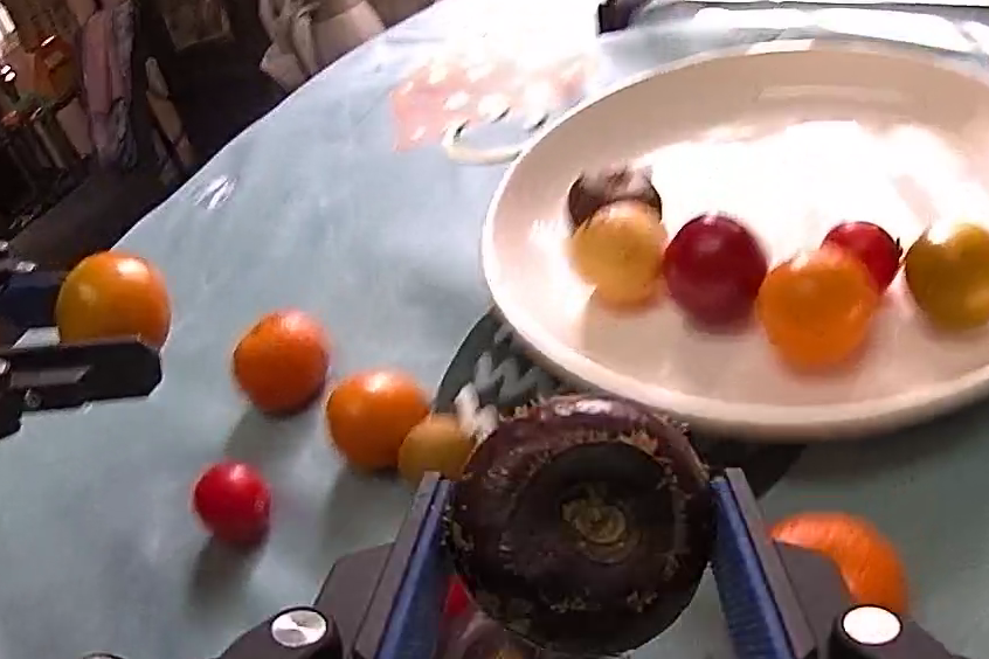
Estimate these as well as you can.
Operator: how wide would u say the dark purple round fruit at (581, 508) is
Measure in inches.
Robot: 1.6
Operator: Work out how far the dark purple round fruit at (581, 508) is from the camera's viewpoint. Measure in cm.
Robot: 10.9
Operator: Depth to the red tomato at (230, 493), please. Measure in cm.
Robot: 23.4
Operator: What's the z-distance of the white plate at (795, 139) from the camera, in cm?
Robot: 34.7
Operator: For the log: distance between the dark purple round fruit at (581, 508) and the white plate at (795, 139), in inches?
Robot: 11.2
